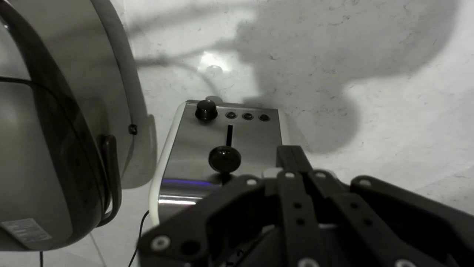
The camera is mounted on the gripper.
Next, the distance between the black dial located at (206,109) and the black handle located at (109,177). 14.1 cm
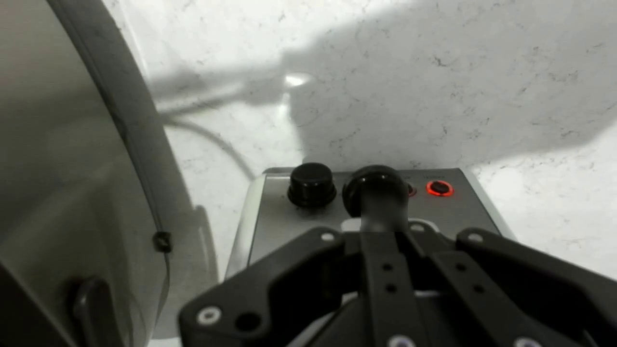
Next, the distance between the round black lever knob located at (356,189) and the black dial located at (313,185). 3.5 cm
